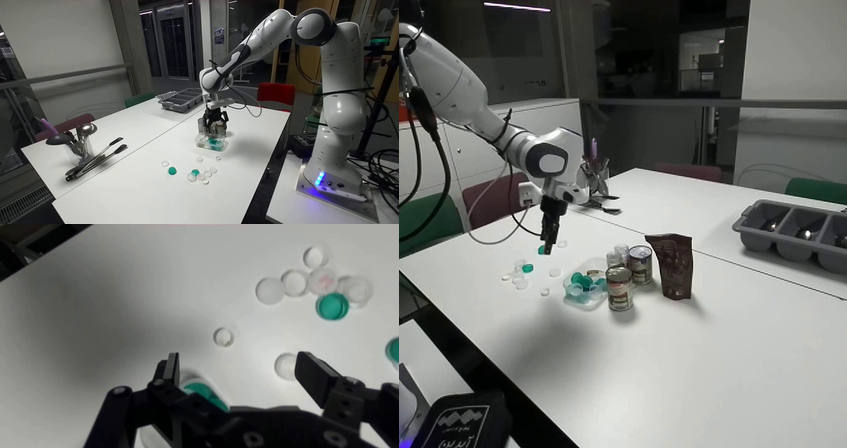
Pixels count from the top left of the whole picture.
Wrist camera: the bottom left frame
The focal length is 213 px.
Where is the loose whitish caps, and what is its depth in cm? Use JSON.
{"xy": [270, 291], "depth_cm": 32.3}
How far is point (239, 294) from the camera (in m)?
0.324
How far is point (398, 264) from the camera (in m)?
0.322
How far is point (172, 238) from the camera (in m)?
0.324
